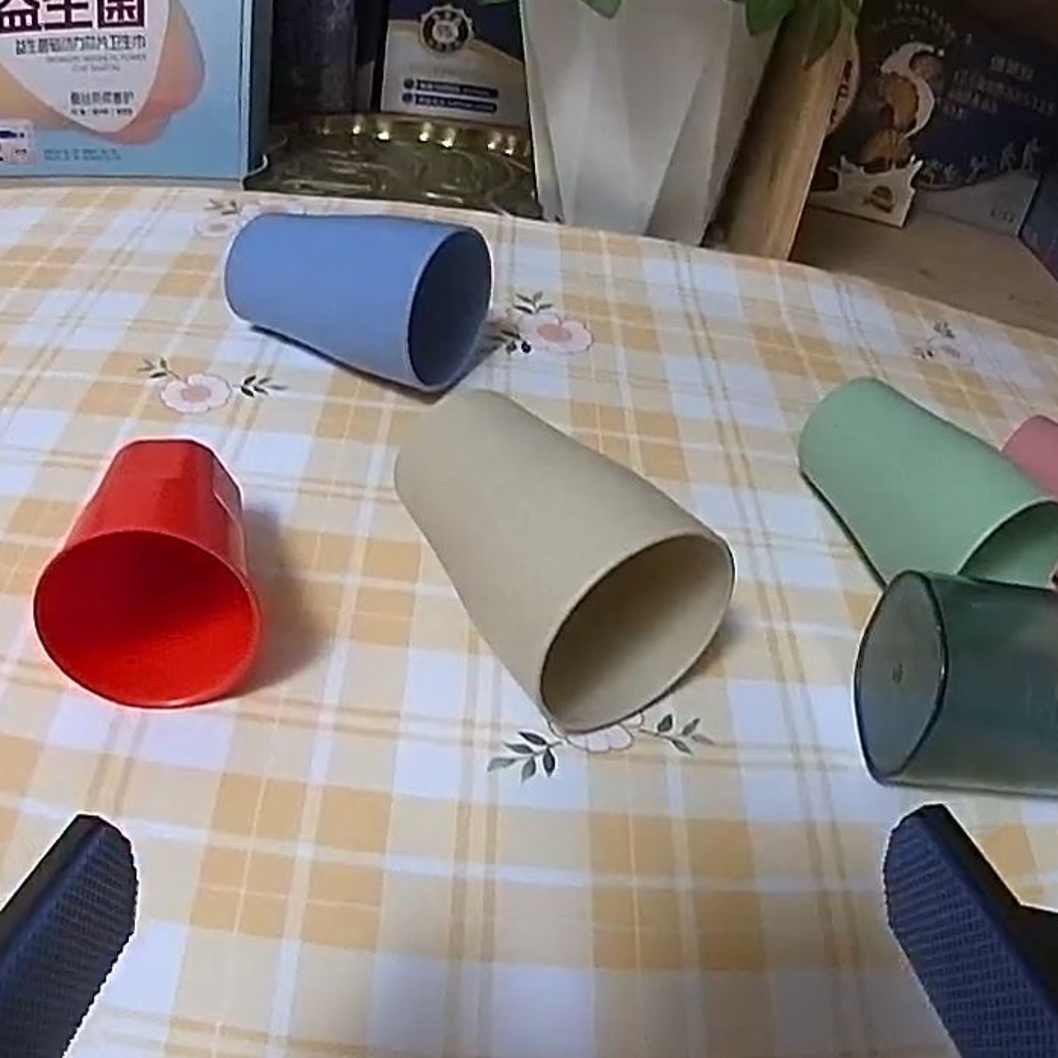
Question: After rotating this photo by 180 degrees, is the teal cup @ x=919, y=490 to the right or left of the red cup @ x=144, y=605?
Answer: left

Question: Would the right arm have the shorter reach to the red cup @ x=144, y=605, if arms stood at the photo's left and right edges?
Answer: no

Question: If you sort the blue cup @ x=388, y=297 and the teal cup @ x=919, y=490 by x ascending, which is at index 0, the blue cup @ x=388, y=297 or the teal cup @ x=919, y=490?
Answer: the blue cup

